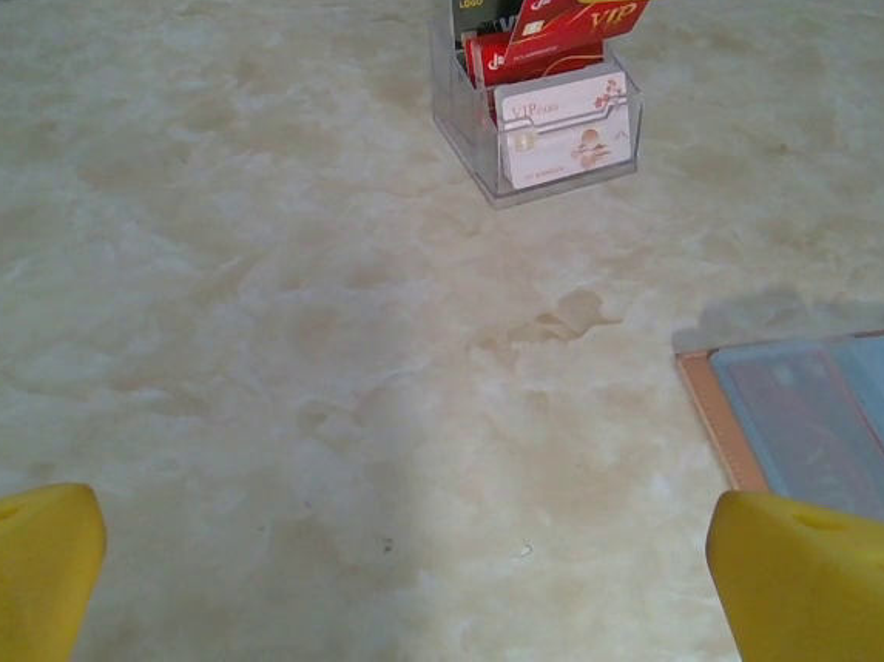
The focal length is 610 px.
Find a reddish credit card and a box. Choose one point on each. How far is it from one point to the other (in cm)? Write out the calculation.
Reddish credit card: pixel (556, 22), depth ≈ 32.7 cm
Box: pixel (488, 145), depth ≈ 37.0 cm
Difference across the image ≈ 6.4 cm
Depth difference = 37.0 - 32.7 = 4.3 cm
Distance = √(difference across the image² + depth difference²) = √(6.4² + 4.3²) = 7.7 cm
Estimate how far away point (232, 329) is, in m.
0.315
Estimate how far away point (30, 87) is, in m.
0.431
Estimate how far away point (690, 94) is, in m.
0.447
